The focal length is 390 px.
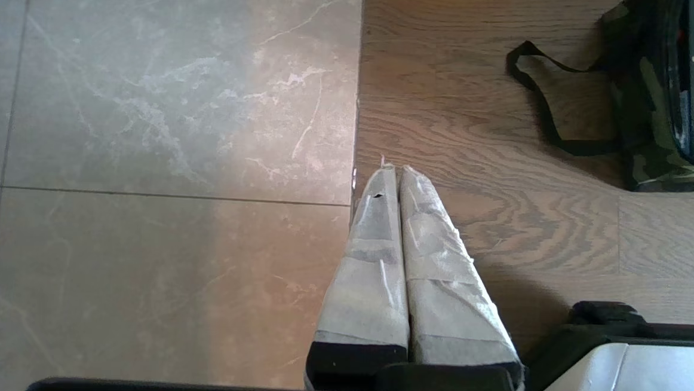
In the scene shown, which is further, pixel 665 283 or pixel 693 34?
pixel 665 283

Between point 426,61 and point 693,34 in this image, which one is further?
point 426,61

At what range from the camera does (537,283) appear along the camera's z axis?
570 mm

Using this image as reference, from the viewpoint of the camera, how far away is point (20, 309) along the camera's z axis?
2.044 ft

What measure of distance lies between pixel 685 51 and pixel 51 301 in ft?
3.154

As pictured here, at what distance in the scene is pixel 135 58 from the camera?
0.655 metres

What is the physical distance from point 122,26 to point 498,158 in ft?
2.193

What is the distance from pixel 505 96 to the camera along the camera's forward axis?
0.607 metres

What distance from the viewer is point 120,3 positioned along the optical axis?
2.196 ft

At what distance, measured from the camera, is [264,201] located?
0.611m

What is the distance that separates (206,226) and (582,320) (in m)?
0.572

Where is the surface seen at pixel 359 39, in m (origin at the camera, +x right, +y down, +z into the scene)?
(0.026, -0.260, 0.638)

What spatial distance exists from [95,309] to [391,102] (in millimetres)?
572

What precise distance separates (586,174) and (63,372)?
876 mm

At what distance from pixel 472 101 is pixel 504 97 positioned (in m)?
0.052

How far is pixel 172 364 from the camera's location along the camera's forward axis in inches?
23.05

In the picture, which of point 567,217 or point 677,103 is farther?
point 567,217

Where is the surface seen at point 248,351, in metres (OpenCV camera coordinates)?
(-0.144, 0.235, 0.578)

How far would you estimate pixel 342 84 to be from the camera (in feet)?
2.071

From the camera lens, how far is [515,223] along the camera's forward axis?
1.916ft

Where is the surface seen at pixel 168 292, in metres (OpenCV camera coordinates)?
(-0.273, 0.150, 0.601)
